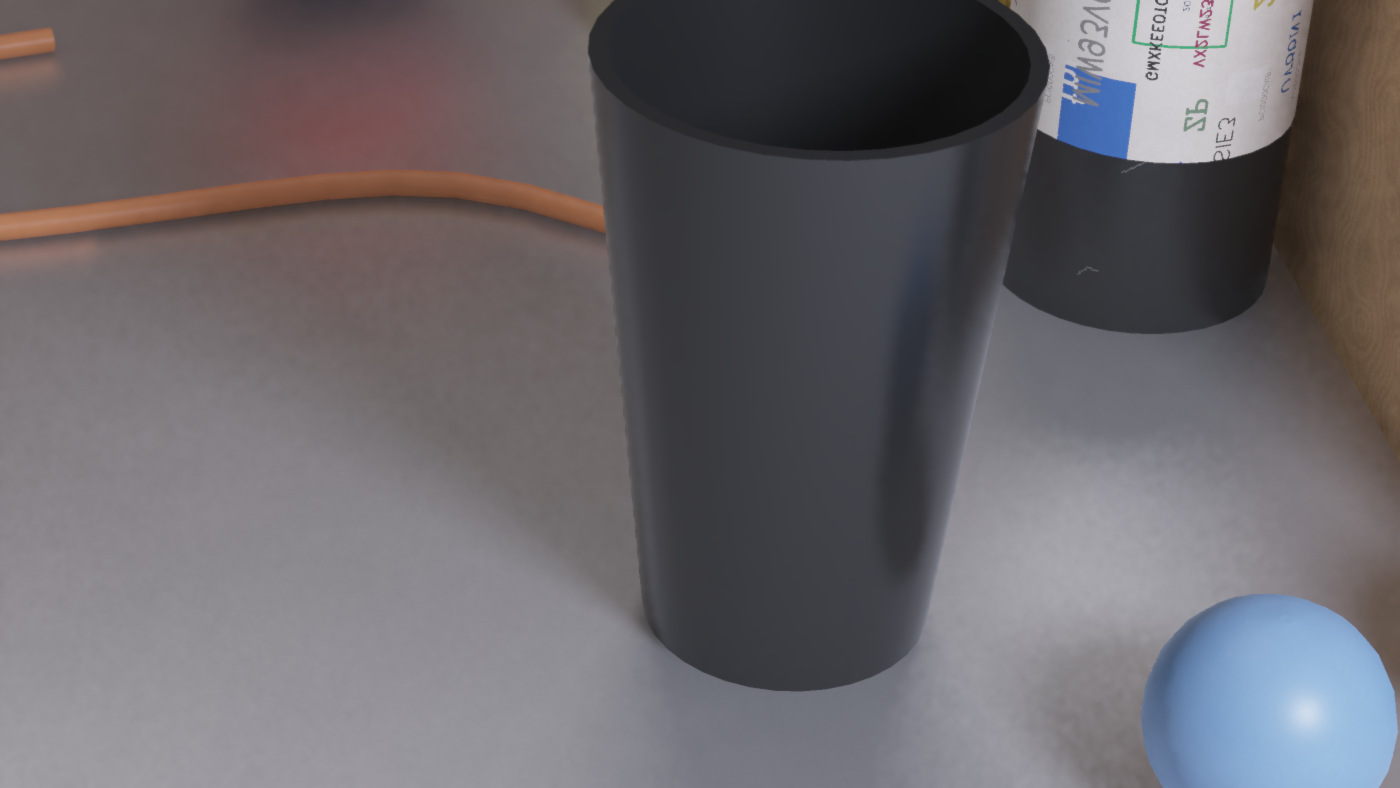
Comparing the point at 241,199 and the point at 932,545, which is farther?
the point at 241,199

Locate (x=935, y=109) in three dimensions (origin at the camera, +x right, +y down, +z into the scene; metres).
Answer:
(0.040, -0.048, 0.478)

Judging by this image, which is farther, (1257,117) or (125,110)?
(125,110)

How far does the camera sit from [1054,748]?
1.559 ft

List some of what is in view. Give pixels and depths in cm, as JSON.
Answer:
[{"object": "cup", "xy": [804, 307], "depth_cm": 43.4}]

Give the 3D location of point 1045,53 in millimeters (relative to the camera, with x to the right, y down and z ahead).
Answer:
(54, -54, 449)

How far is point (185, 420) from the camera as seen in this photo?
54.8 centimetres

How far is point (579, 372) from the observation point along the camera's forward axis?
1.862 feet

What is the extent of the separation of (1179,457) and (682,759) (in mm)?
133

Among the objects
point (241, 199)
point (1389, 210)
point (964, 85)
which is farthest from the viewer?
point (241, 199)

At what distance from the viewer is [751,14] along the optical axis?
0.478 m

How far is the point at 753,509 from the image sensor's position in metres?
0.461

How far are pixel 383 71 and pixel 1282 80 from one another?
220mm

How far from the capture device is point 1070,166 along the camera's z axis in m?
0.572

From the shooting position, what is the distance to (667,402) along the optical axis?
458 millimetres

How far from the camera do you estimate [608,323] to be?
1.914 feet

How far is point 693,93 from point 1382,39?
5.98 inches

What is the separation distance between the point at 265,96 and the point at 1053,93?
7.72 inches
